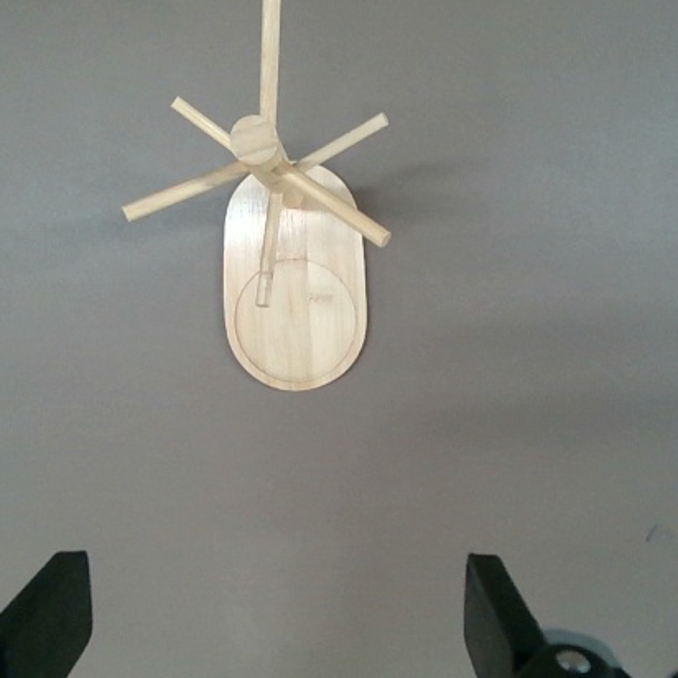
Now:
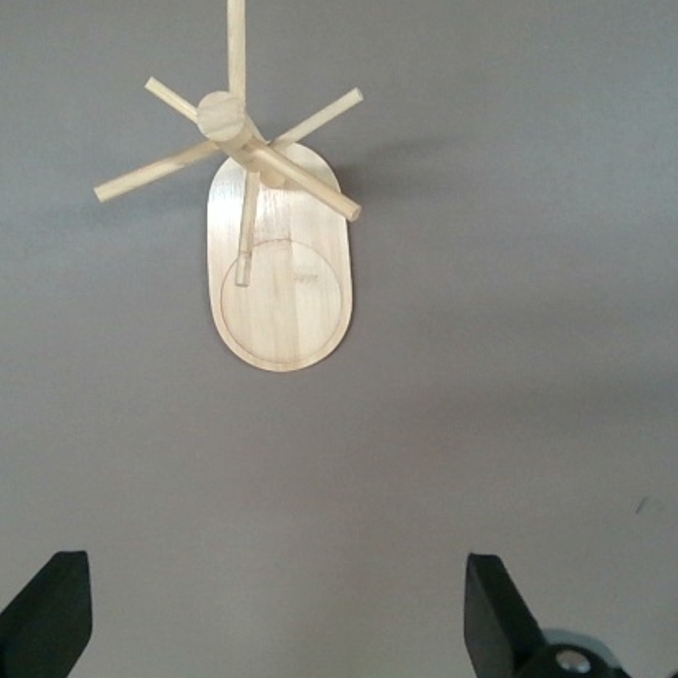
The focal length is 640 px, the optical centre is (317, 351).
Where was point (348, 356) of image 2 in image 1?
[361, 376]
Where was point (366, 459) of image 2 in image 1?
[376, 481]
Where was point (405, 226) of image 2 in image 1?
[421, 248]
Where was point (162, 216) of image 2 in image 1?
[178, 232]
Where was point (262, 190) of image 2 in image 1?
[282, 210]
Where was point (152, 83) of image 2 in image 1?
[178, 102]
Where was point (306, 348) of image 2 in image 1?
[319, 367]
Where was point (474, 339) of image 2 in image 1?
[488, 363]
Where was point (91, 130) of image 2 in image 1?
[110, 146]
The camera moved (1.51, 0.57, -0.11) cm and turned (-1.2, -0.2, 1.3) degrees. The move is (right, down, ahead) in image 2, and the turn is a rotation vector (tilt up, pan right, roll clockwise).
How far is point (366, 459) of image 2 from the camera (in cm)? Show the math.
In image 1: (376, 481)
Lens distortion: small
With the camera's turn undone = (376, 481) rotated by (1.2, 0.2, -1.3) degrees = (381, 466)
Shift in x = 381 - 366 = 15 px
Pixels from centre = 381 - 317 = 64 px
Depth = (focal length * move right - pixels from centre * move ahead) / shift = (640 * 1.51 - 64 * (-0.11)) / 15 = (966.4 - (-7.04)) / 15 = 973.44 / 15 = 64.9 cm
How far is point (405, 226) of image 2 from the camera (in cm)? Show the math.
In image 1: (421, 248)
Lens distortion: small
With the camera's turn undone = (421, 248) rotated by (1.2, 0.2, -1.3) degrees = (421, 232)
Shift in x = 421 - 405 = 16 px
Pixels from centre = 421 - 317 = 104 px
Depth = (focal length * move right - pixels from centre * move ahead) / shift = (640 * 1.51 - 104 * (-0.11)) / 16 = (966.4 - (-11.44)) / 16 = 977.84 / 16 = 61.1 cm
